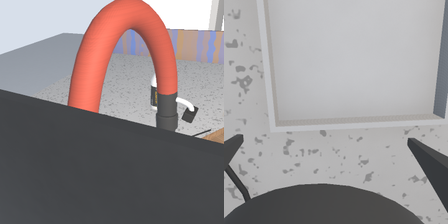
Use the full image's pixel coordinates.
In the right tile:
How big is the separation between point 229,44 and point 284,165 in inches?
4.53

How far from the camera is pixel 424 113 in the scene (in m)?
0.189

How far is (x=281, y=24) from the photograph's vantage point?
0.514 feet

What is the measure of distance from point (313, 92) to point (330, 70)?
22mm

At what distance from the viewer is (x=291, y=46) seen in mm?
162

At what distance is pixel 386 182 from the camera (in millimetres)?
207

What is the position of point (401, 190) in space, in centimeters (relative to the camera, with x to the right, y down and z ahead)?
(6.4, 7.8, 21.1)

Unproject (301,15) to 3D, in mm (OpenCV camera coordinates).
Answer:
(-27, -74, 157)

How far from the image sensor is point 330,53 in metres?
0.166

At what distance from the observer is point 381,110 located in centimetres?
18.4

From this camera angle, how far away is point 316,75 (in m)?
0.170

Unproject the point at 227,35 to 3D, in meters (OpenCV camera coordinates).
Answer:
(-0.085, -0.060, 0.157)

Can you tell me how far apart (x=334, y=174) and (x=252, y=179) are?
0.079 m

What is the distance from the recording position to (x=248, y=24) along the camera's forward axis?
157mm

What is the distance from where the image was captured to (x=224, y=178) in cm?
18.8
